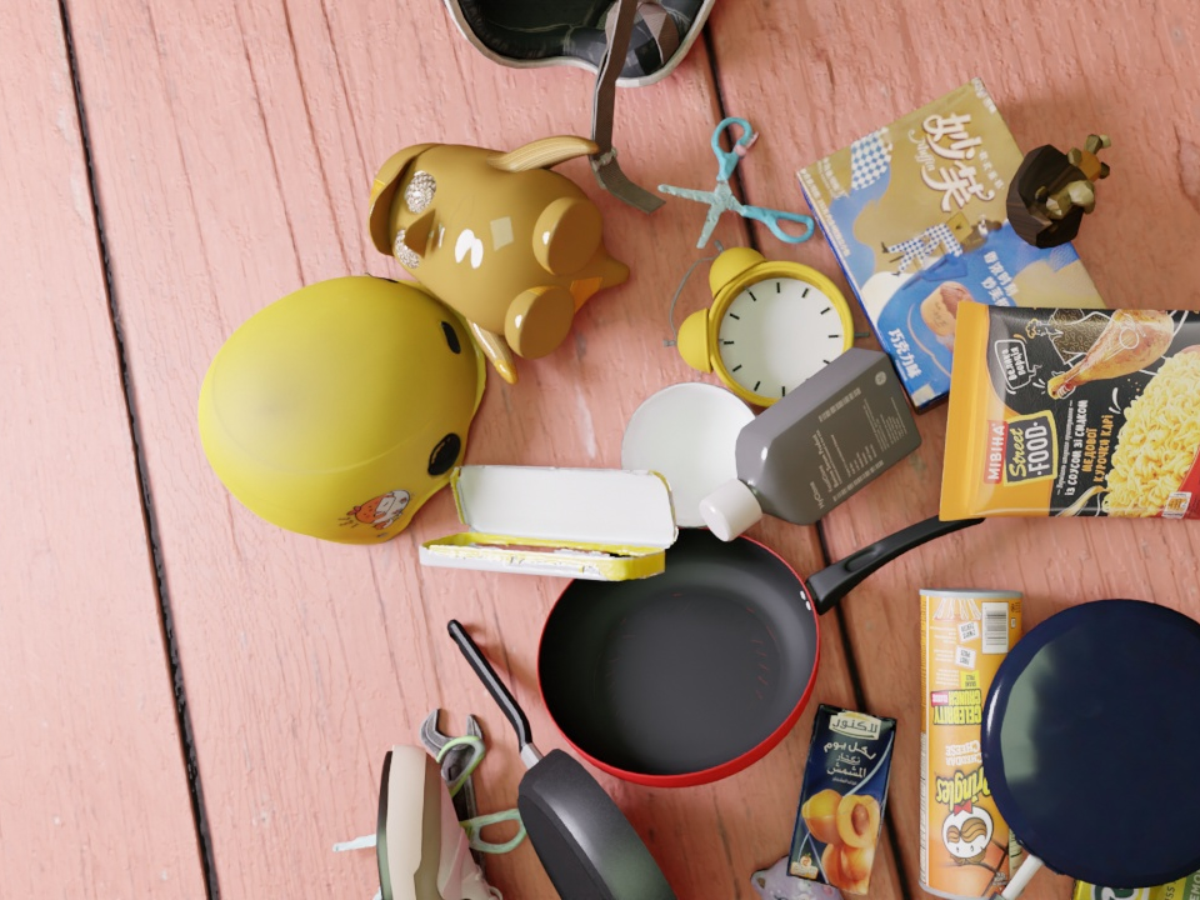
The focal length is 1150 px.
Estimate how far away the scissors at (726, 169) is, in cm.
91.5
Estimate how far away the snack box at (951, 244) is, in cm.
87.3
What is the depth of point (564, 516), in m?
0.84
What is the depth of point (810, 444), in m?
0.82
